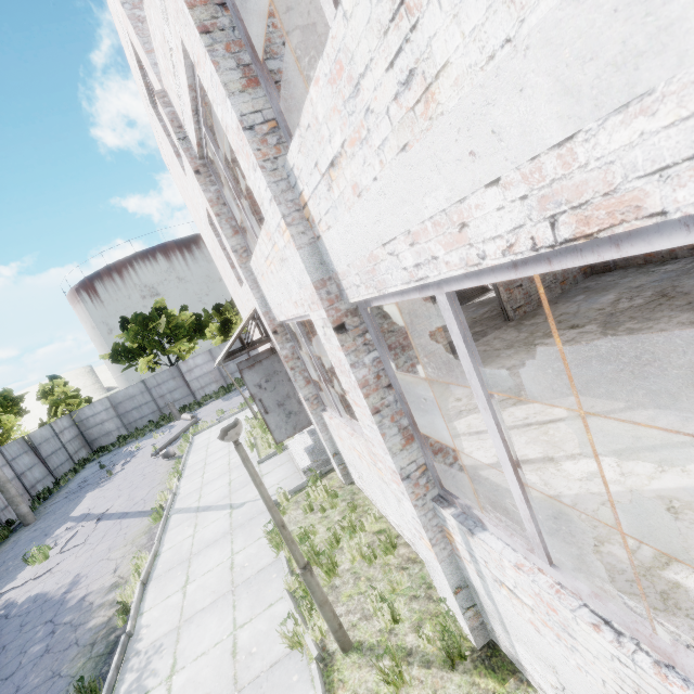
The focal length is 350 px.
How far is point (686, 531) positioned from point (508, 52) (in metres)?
3.95

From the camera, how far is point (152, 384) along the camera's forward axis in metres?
29.6

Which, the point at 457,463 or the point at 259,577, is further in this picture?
the point at 259,577

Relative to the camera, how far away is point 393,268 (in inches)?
84.7

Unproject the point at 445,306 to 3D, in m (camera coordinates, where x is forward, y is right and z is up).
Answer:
(2.06, 0.58, 0.24)

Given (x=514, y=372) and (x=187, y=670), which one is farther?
(x=514, y=372)

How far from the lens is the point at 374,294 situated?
2.55 metres

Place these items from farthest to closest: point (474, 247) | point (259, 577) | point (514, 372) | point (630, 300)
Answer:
1. point (630, 300)
2. point (514, 372)
3. point (259, 577)
4. point (474, 247)

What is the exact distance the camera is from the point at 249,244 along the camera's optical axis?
7.14 m

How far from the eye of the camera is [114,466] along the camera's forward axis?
802 inches

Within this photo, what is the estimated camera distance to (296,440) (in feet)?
36.6

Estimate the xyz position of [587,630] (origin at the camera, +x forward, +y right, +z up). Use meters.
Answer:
(2.07, 1.43, -1.69)

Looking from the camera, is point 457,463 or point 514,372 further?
point 514,372

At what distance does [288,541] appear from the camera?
419 cm

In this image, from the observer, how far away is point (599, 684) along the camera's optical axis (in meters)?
2.24

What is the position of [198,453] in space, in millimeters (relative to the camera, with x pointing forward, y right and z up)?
(15570, -6642, -4793)

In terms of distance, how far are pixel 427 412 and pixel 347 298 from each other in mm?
1455

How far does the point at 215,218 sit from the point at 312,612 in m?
7.10

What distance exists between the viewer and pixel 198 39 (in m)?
2.82

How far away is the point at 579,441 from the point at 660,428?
2.78 feet

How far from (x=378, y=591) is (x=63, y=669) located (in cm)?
631

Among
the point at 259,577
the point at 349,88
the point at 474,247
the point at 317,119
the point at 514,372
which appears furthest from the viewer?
the point at 514,372

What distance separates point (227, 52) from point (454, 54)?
2.56 m
